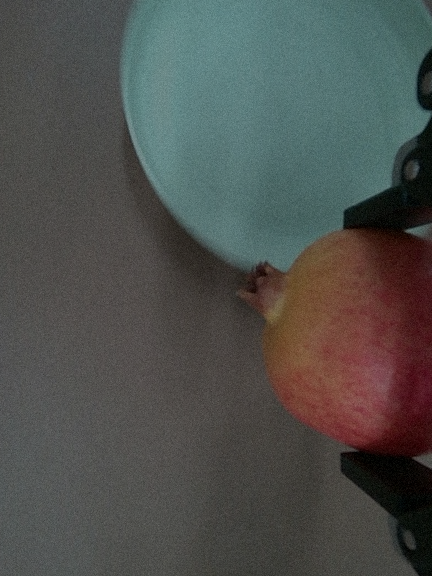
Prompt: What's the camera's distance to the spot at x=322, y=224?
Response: 28.2cm.

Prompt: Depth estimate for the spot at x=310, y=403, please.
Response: 13.6cm.

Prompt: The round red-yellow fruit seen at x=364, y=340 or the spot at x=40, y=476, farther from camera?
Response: The spot at x=40, y=476.

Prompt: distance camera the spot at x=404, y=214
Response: 12.6cm.

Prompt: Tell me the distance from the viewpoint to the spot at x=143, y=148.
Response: 25.4cm.

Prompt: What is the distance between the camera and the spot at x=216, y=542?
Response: 26.2cm.

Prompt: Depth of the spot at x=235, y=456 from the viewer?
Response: 26.9cm.

